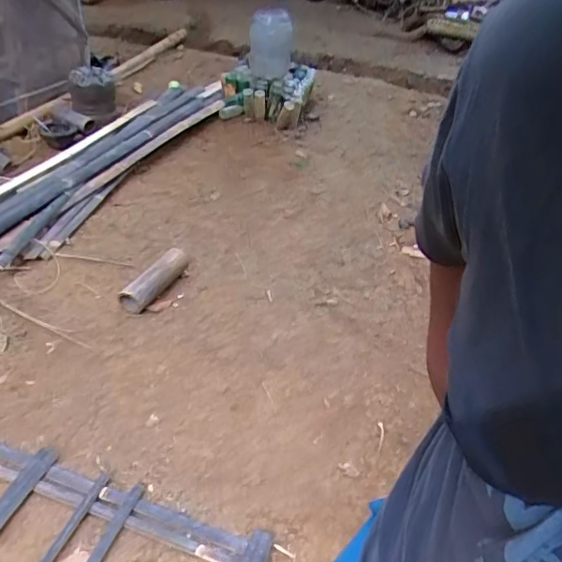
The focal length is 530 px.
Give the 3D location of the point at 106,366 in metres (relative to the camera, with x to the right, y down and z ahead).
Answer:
(-0.535, 0.262, 1.615)

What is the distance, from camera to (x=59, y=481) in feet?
4.30

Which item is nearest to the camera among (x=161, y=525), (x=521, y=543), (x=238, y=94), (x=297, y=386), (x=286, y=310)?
(x=521, y=543)

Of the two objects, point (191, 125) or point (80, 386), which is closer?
point (80, 386)

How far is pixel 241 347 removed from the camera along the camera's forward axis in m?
1.71

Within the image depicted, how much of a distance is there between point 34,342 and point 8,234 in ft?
1.72

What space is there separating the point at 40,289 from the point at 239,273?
68.7 cm

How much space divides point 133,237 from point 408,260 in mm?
1094

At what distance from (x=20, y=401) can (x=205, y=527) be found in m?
0.67

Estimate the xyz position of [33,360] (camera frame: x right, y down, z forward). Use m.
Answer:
(-0.759, 0.242, 1.615)

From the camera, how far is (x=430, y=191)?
0.37 meters

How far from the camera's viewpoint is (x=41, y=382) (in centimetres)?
155.6

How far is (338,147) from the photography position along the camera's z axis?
102.14 inches

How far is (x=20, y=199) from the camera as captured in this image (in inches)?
81.91

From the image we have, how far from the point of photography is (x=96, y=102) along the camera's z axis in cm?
261.8

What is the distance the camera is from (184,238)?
2.04 meters

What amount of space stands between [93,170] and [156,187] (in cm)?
26.7

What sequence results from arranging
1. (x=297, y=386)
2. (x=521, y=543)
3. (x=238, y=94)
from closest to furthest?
(x=521, y=543)
(x=297, y=386)
(x=238, y=94)

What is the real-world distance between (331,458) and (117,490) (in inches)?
21.73

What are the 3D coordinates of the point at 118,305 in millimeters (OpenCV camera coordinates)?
(-549, 84, 1782)

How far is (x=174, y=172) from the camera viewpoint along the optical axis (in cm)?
232.9

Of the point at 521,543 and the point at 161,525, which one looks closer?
the point at 521,543

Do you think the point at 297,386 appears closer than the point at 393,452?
No
